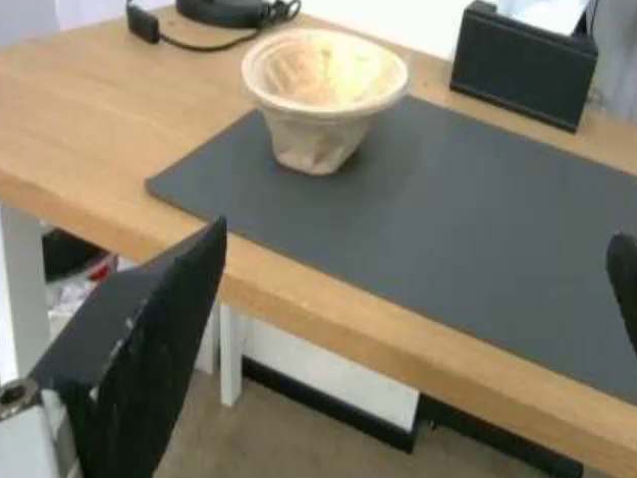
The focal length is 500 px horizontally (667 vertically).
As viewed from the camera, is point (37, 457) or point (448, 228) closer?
point (37, 457)

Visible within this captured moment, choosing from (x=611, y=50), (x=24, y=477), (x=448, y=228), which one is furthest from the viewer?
(x=611, y=50)

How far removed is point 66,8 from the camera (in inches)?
44.41

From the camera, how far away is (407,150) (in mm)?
532

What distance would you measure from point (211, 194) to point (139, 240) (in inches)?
2.67

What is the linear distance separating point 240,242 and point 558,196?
345mm

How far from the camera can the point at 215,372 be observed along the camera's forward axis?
1393 millimetres

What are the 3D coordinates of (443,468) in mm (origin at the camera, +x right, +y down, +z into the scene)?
(327, 448, 1252)

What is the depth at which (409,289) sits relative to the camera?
353 mm

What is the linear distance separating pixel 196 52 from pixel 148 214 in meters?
0.308

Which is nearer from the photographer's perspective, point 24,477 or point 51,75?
point 24,477

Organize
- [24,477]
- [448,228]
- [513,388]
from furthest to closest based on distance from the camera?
[448,228], [513,388], [24,477]

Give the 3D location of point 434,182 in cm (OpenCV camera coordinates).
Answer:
(11.6, -4.2, 48.6)

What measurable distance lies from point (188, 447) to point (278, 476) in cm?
22.5

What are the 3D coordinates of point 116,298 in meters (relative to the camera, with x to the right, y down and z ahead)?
(-0.038, 0.008, 0.099)

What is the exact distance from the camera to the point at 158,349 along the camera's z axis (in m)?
0.099

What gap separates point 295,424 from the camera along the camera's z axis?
1.306m

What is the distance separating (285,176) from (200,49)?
0.258m

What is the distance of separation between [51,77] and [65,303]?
61.4 centimetres

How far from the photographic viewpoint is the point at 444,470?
124.8 cm

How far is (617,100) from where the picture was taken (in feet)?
9.007

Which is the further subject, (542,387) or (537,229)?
(537,229)

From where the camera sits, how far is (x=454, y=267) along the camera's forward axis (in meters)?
0.383
